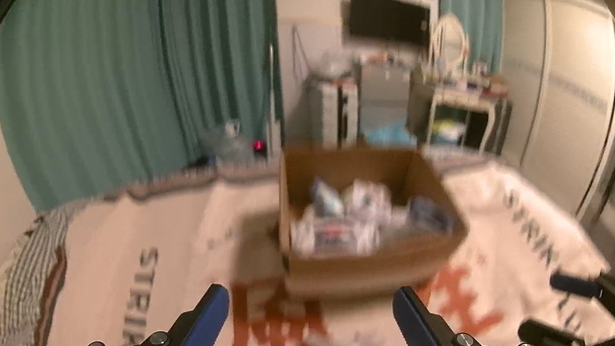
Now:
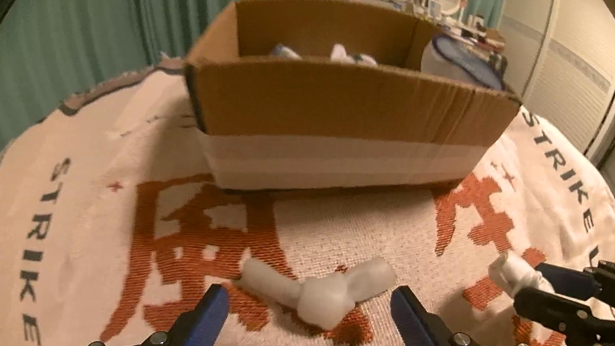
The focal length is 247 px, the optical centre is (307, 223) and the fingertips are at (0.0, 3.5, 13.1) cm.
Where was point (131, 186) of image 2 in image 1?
[225, 284]
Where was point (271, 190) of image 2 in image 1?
[319, 295]
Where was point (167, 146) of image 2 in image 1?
[246, 257]
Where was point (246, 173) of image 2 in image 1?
[307, 291]
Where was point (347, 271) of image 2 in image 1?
[361, 337]
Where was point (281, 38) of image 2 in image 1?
[316, 174]
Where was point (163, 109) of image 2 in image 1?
[234, 223]
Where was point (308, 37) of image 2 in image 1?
[336, 175]
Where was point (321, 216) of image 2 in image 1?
[347, 309]
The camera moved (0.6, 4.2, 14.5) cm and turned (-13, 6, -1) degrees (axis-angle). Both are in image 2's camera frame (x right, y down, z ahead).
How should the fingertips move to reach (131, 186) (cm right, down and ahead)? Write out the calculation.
Same point in image 1: (225, 284)
Lens distortion: too large to triangulate
Depth ≈ 17.5 cm
Right of the camera ≈ -15.6 cm
Down from the camera ≈ -3.3 cm
Offset = (right, down, depth) − fingertips = (-15.6, -3.3, 17.5) − (0.0, 3.5, 13.1) = (-15.6, -6.8, 4.4) cm
Between the fingers? no
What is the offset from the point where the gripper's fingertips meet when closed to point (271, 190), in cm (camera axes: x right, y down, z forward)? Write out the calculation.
Same point in image 1: (319, 295)
Lens distortion: too large to triangulate
Depth ≈ 16.4 cm
Right of the camera = (x − centre x) × depth ÷ focal length = (271 − 307) × 16.4 ÷ 247 = -2.4 cm
Down from the camera = (y − centre y) × depth ÷ focal length = (190 − 223) × 16.4 ÷ 247 = -2.2 cm
Offset = (right, down, depth) − fingertips = (-2.4, -2.2, 16.4) − (0.0, 3.5, 13.1) = (-2.4, -5.7, 3.3) cm
Between the fingers? no
